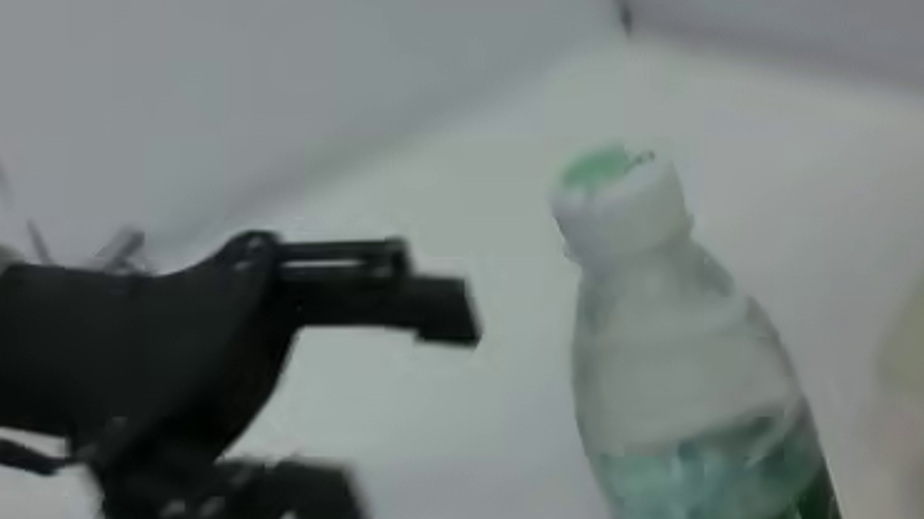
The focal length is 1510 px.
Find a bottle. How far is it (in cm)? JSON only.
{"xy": [697, 432], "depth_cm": 37.8}
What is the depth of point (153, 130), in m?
0.898
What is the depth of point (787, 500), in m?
0.387
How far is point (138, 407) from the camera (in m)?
0.390
